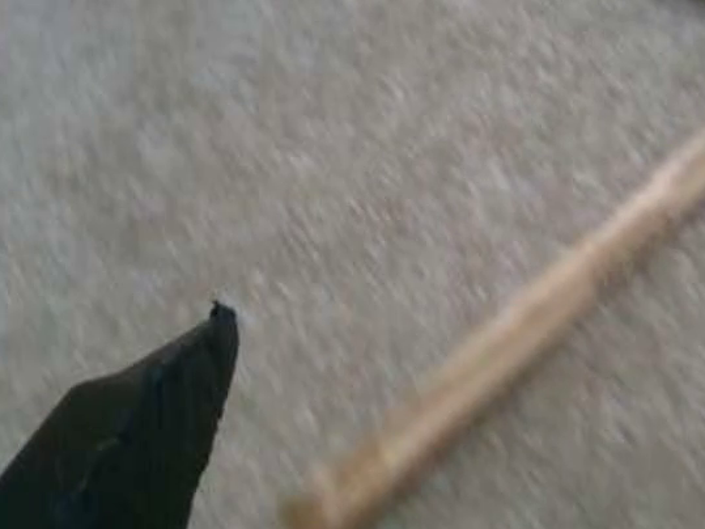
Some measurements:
Operator: Which is the more distant of the spot at pixel column 646, row 475 and the spot at pixel column 335, row 384?
Robot: spot at pixel column 335, row 384
Operator: depth of the spot at pixel column 495, row 110 relative to the spot at pixel column 631, row 430, how much more
(Unit: inches) Number only.
Robot: 4
Operator: Could you tell me how far apart the spot at pixel column 495, row 110 and the spot at pixel column 646, row 475 really are? (Unit: inches) Number only.
Robot: 6
Operator: What's the camera's distance to the spot at pixel column 655, row 419? (Unit: inches) Number only.
Robot: 7
Operator: From this vantage point, how far off is the spot at pixel column 531, row 72? (Unit: inches) Number only.
Robot: 11
Operator: Does the gap between the lens and the spot at pixel column 633, row 216 exceed 4.2 inches? Write 1 for yes and 0 for no.
Robot: 1
